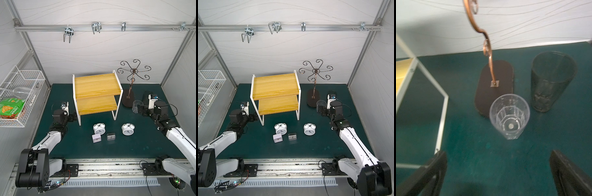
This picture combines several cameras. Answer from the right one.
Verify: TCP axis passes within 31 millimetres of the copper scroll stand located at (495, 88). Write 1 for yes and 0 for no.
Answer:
0
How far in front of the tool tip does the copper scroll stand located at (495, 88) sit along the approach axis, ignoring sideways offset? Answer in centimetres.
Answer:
The forward offset of the copper scroll stand located at (495, 88) from the gripper's fingertips along the approach axis is 27.3 centimetres.
